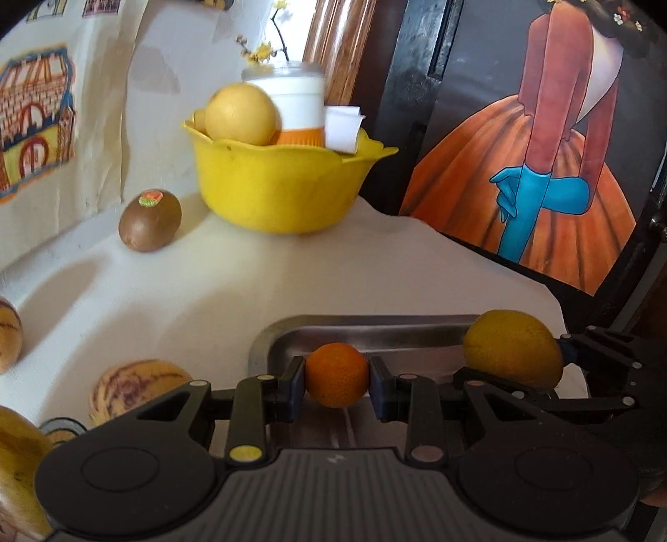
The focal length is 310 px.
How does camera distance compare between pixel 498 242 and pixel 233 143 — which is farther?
pixel 498 242

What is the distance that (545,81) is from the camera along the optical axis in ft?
1.303

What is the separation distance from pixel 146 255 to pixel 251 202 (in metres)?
0.102

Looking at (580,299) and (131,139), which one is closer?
(131,139)

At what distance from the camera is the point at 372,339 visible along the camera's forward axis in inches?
7.94

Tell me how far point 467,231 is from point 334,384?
0.591 m

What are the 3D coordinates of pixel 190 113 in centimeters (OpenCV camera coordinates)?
(-16.0, -19.4, 27.2)

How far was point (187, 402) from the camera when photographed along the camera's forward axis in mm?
80

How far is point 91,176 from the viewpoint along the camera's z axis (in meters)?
0.188

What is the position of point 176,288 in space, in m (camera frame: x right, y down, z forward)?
(-0.118, -0.001, 0.208)

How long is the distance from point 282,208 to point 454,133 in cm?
44.2

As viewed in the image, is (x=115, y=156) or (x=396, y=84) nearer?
(x=115, y=156)

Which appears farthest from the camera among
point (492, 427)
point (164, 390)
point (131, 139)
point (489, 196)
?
point (489, 196)

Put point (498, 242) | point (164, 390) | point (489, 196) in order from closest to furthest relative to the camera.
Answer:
1. point (164, 390)
2. point (489, 196)
3. point (498, 242)

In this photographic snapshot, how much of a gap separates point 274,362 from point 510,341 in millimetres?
136

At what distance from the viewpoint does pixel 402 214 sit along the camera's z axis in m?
0.639

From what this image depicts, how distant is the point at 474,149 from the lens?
521 millimetres

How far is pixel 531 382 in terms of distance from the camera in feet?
0.475

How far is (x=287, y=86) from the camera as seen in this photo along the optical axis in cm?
21.6

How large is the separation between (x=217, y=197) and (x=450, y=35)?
1.723 ft

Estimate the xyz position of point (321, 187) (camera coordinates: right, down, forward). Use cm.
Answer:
(-1.3, -8.5, 24.8)

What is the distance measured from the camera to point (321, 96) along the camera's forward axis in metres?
0.243

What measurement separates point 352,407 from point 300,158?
173 millimetres
